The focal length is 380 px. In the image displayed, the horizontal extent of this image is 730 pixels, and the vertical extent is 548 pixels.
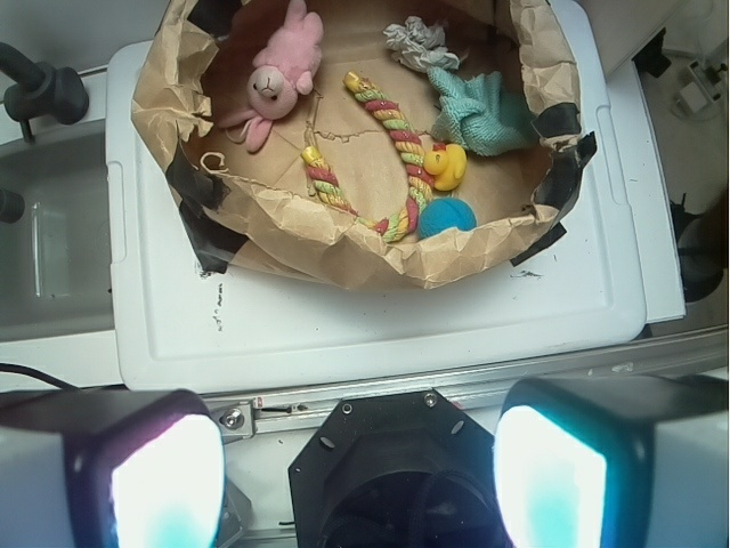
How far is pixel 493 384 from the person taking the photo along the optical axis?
286mm

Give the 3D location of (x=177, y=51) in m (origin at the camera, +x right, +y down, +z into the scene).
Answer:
(-0.096, -0.128, 0.203)

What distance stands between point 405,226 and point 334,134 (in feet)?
0.307

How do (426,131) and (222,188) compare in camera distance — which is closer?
(222,188)

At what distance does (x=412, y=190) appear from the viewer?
0.283m

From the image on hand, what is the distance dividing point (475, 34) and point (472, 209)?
13.4 centimetres

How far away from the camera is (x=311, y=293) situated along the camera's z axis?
292 millimetres

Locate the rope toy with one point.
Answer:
[394,127]

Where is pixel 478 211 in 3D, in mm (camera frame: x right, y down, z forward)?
(98, -51, 280)

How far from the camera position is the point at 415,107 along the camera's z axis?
0.952 feet

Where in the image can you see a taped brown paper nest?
(342, 246)

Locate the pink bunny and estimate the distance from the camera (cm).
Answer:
(278,70), 27.5 cm

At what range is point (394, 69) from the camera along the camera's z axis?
0.291 meters

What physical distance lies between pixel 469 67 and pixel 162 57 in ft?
0.698

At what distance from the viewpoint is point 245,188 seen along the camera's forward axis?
0.188 meters

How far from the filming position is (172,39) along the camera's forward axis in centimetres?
20.3

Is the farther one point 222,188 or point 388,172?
point 388,172

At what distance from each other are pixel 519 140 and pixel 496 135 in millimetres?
17

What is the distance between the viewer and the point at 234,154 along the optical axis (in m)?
0.300
